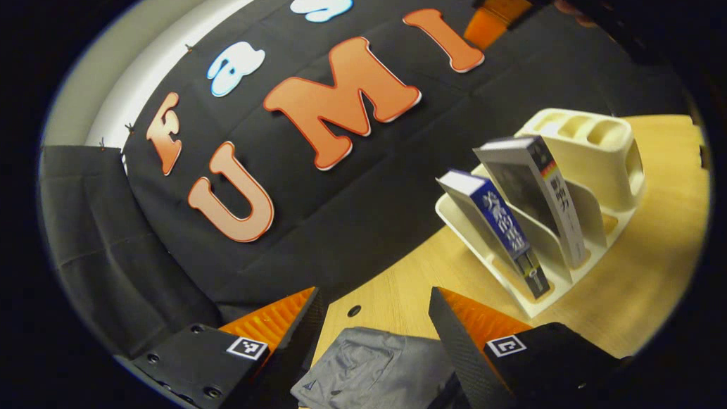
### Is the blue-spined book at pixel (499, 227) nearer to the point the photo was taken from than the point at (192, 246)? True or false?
true

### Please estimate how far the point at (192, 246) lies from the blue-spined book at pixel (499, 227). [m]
1.042 m

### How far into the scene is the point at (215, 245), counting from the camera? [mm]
744 mm

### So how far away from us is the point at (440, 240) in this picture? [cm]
69.6 cm

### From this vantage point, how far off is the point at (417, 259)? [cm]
70.1 cm

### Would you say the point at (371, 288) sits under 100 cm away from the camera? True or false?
true

